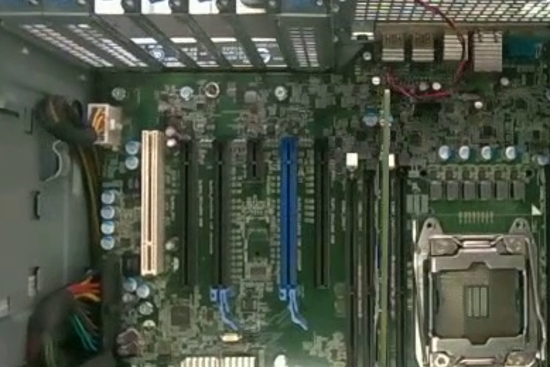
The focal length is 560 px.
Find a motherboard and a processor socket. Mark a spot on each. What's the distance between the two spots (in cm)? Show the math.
Motherboard: at (262, 210), depth: about 34.3 cm
Processor socket: at (478, 320), depth: about 34.2 cm
Offset across the image: about 14.9 cm
Depth offset = 34.3 - 34.2 = 0.1 cm
Straight-line distance = sqrt(offset across the image^2 + depth offset^2) = sqrt(14.9^2 + 0.1^2) = 14.9 cm
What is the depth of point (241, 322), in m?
0.340
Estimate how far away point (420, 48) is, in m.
0.333
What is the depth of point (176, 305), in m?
0.339
